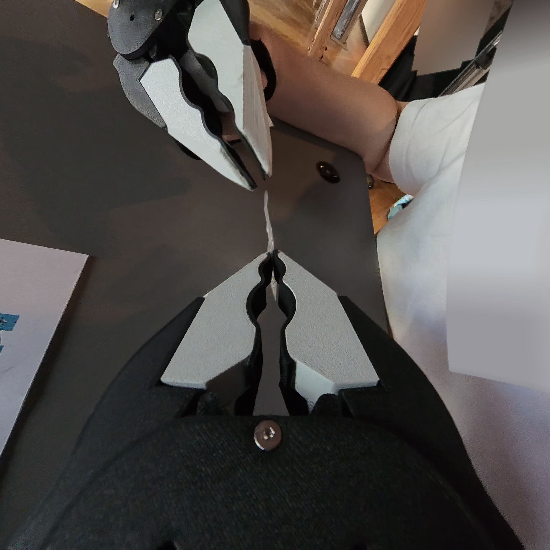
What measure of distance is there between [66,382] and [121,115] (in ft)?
0.678

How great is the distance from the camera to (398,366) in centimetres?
6.9

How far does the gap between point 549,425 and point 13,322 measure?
28.8cm

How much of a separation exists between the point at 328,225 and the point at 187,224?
0.467ft

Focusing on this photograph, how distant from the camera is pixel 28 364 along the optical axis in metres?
0.113

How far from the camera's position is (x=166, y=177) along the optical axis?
0.189 meters

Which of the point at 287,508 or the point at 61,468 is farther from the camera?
the point at 61,468

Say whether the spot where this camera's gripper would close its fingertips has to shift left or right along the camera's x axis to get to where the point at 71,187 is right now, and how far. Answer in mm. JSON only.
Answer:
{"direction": "left", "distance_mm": 136}

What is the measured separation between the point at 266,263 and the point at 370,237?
0.619 feet

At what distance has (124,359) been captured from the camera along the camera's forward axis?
12.9cm

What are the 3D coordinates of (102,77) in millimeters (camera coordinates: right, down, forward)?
(-153, -174, 204)

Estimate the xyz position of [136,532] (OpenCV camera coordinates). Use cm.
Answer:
(-2.3, 4.3, 3.8)

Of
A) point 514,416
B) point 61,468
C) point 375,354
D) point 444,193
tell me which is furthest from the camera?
point 444,193

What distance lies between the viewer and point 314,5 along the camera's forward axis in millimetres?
4367

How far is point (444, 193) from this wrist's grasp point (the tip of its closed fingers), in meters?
0.180

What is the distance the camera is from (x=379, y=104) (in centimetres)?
28.7

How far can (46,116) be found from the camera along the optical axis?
0.169m

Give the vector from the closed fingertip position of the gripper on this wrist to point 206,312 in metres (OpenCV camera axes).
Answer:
(-0.026, 0.029, -0.064)

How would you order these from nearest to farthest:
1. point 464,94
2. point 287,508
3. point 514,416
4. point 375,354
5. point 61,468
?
point 287,508
point 375,354
point 61,468
point 514,416
point 464,94

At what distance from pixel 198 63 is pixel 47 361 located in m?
0.194

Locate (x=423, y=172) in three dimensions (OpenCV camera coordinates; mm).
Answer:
(179, -123, 277)

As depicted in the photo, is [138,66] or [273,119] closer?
[138,66]

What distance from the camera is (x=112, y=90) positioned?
20.3cm

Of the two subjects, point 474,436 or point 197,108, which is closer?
point 197,108

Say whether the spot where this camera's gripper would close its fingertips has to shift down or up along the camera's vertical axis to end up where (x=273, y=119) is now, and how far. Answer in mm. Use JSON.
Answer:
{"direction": "up", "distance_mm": 177}

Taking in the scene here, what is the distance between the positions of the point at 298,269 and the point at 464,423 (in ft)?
0.524

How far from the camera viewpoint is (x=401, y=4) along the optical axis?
4.687 feet
